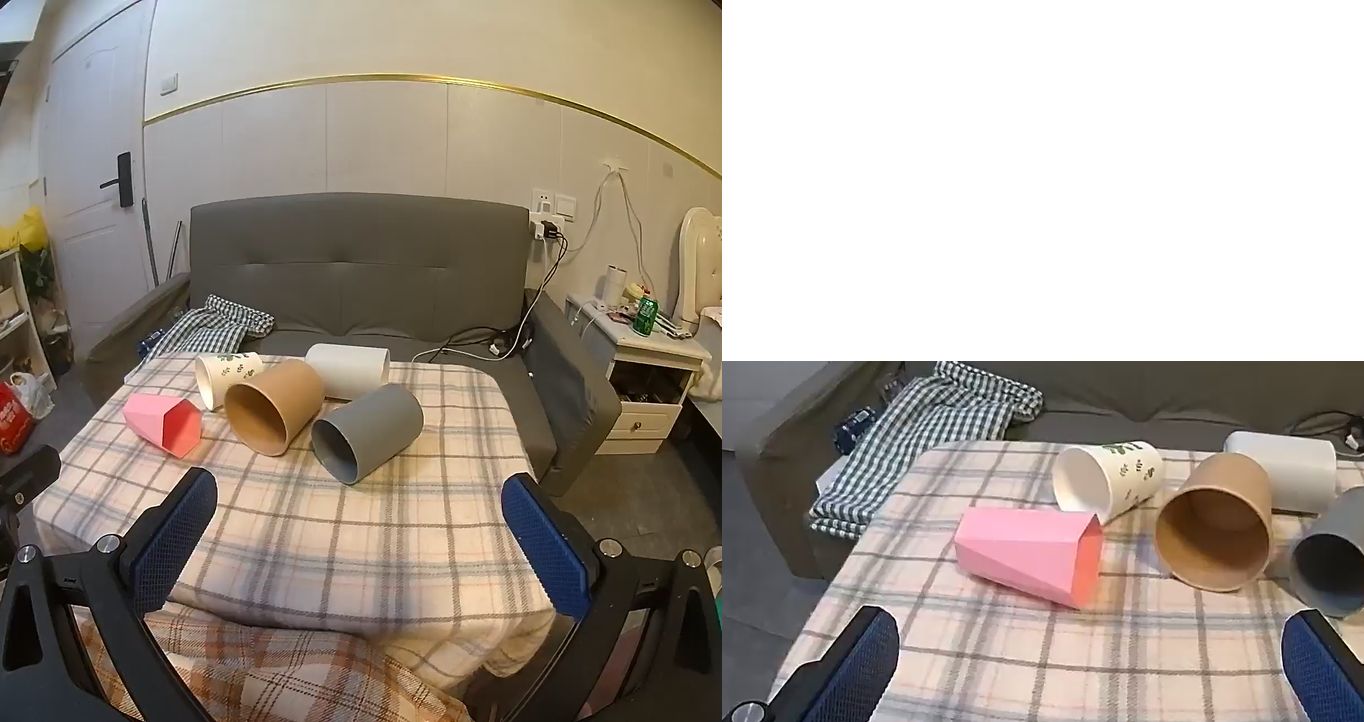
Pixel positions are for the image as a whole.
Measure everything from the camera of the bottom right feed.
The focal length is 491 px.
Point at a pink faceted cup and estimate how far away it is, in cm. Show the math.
Location: (1028, 556)
Edge pixels: (1021, 592), (1033, 508)
Span in the image = √((1033 − 1021)² + (592 − 508)²) = 85 px
Real span ≈ 5.9 cm
Depth = focal length × real span ÷ span in the image = 491 × 5.9 ÷ 85 = 34.1 cm
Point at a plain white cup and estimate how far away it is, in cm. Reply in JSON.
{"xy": [1287, 469], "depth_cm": 41.2}
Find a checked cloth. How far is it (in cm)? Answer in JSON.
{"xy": [932, 425], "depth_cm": 91.3}
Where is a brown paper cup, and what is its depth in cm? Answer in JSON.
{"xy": [1215, 525], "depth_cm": 40.2}
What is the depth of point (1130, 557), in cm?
39.0
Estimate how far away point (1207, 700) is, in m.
0.272
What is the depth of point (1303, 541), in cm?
33.2
